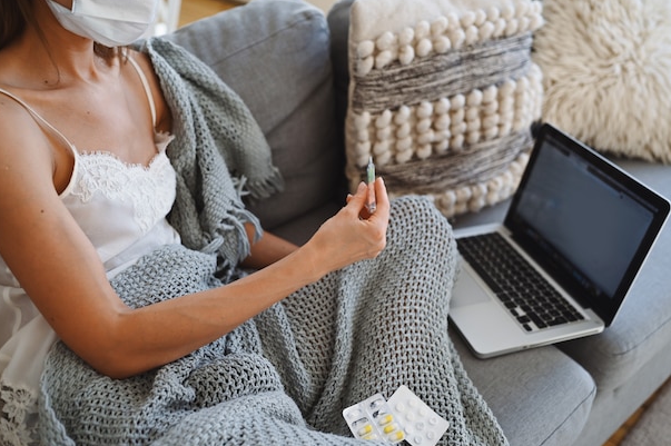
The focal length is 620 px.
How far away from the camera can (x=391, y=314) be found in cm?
100

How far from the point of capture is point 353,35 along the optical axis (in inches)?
46.7

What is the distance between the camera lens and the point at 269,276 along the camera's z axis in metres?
0.88

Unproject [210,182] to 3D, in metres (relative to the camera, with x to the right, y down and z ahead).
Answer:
(-0.22, -0.07, 1.11)

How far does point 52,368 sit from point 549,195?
0.94 metres

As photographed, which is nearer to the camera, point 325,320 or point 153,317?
point 153,317

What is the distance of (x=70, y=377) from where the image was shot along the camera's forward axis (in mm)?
821

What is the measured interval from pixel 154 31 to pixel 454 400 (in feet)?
5.44

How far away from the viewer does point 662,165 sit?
5.00 ft

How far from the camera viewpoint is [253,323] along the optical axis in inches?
39.6

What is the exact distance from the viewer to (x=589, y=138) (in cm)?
151

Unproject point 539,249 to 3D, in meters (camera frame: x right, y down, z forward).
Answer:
(0.41, 0.05, 1.27)

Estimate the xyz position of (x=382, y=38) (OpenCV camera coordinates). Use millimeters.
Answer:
(88, -349, 1177)

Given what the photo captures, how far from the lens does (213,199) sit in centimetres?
110

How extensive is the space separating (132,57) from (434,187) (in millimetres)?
669

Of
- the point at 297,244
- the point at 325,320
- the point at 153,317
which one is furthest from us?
the point at 297,244

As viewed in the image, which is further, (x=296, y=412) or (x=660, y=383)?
(x=660, y=383)

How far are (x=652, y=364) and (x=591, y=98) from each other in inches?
24.1

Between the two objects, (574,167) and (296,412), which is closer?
(296,412)

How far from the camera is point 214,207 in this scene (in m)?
1.10

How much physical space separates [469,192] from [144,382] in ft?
2.75

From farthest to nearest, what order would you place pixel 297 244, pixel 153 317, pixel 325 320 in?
pixel 297 244
pixel 325 320
pixel 153 317

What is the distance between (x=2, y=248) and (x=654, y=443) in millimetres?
1358
